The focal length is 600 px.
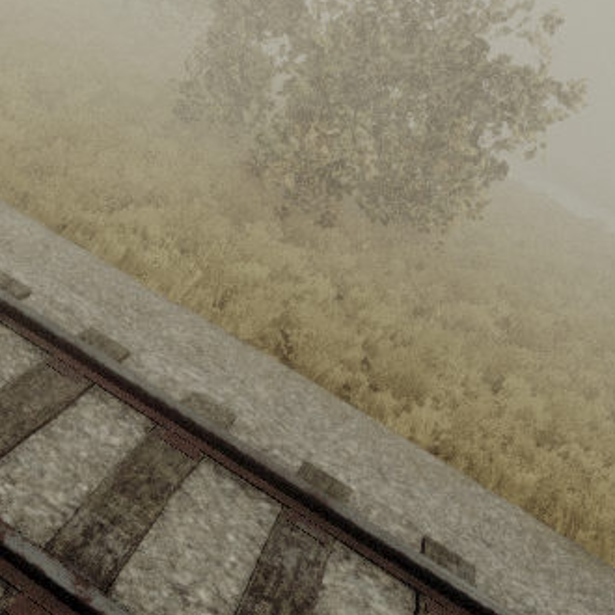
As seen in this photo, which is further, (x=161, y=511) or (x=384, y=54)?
(x=384, y=54)

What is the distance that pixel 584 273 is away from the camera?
54.4 ft

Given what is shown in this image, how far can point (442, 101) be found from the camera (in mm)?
10408

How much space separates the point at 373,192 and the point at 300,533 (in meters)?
8.46

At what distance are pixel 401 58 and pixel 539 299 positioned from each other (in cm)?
540

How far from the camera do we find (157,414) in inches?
174

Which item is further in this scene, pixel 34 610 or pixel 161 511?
pixel 161 511

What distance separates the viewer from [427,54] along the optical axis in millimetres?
9878

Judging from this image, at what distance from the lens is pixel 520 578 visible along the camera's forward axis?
16.3 feet

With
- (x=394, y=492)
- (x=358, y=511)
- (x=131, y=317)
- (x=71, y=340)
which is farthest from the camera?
(x=131, y=317)

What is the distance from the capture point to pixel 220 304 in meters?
7.79

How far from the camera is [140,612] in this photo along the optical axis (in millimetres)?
3274

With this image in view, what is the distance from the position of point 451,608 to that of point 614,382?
8.65 metres

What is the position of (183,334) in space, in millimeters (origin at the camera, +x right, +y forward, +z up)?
(-1242, 5843, -250)

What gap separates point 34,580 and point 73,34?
1593cm

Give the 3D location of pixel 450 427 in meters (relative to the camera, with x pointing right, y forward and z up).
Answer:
(1.49, 6.71, -1.26)

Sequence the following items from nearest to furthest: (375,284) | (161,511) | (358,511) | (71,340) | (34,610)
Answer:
(34,610)
(161,511)
(71,340)
(358,511)
(375,284)

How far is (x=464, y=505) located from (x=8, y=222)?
5.31 meters

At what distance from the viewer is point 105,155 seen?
31.1 ft

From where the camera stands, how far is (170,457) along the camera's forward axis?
418 cm

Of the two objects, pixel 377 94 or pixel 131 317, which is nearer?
pixel 131 317

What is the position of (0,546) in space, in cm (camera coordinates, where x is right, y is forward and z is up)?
(-154, 297, -119)
